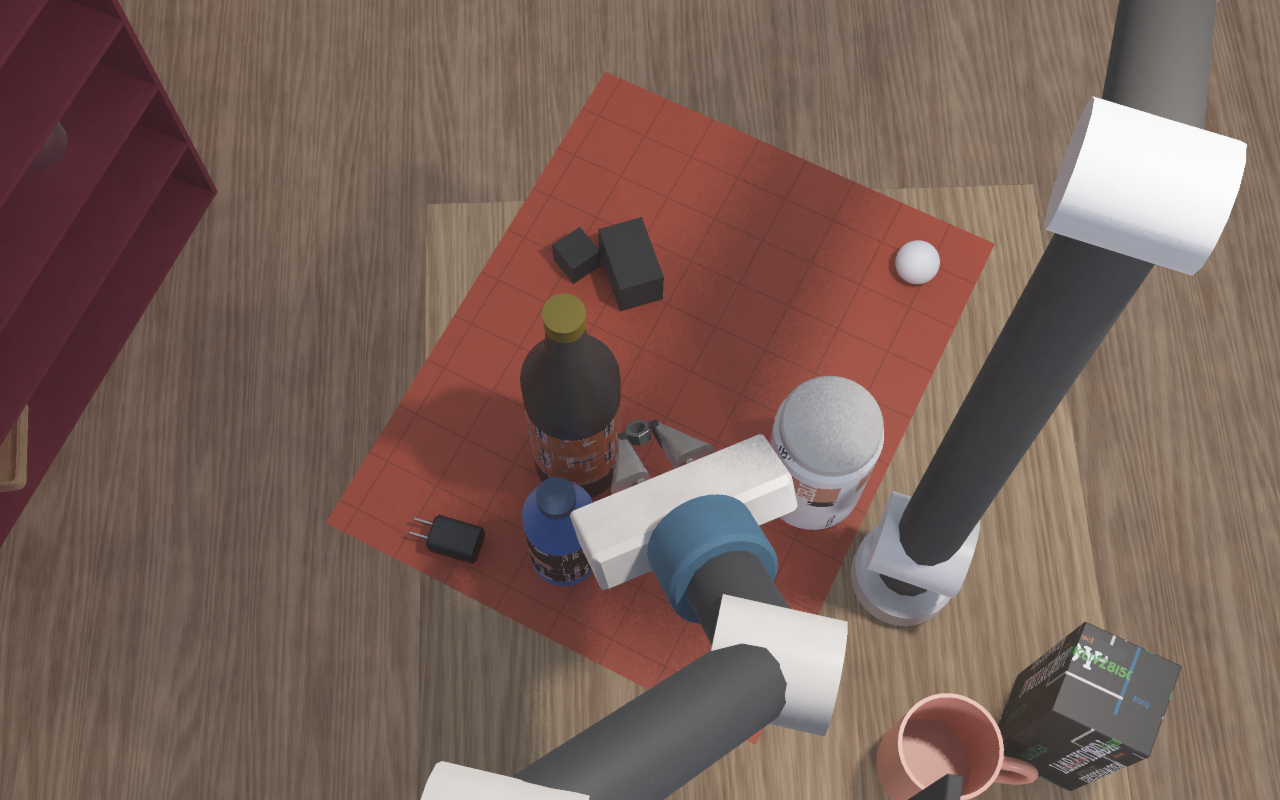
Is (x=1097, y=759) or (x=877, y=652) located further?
(x=877, y=652)

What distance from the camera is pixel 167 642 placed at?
2092mm

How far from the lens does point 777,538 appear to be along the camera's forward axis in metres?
1.260

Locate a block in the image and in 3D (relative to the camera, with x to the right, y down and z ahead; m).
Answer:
(576,255), at (-0.057, -0.130, 1.324)

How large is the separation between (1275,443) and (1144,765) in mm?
541

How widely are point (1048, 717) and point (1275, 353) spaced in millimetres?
1449

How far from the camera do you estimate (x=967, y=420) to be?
0.918m

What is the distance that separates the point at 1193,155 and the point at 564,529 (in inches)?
23.47

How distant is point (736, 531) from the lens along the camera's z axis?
86.4 centimetres

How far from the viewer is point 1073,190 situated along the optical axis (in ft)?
2.187

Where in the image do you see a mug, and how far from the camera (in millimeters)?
[946, 748], 1192 millimeters

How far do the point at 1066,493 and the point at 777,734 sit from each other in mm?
331

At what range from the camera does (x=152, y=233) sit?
2.323 m

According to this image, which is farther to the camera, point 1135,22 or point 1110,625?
point 1110,625

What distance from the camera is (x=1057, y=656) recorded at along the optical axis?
108.1cm

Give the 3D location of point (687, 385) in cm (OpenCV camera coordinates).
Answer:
(4.2, -1.3, 131.2)

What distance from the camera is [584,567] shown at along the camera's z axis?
1.212m

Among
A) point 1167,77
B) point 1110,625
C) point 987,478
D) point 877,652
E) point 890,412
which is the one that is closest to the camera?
point 1167,77

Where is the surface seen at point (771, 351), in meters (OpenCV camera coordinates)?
(0.119, -0.044, 1.325)
